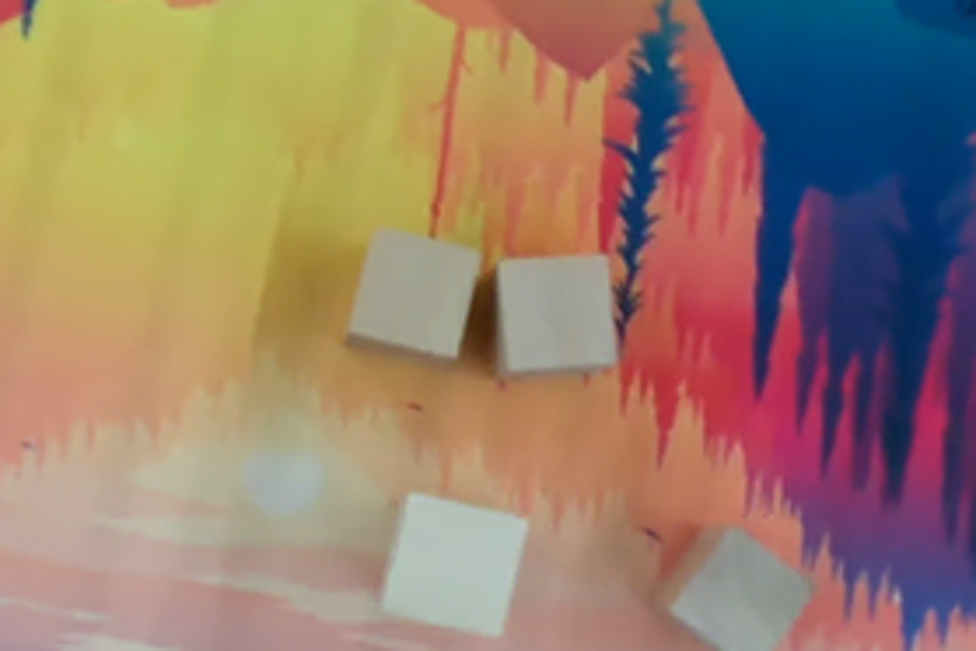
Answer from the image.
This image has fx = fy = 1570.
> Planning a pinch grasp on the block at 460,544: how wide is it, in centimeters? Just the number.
3.0
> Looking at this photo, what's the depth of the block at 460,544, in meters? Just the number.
0.384
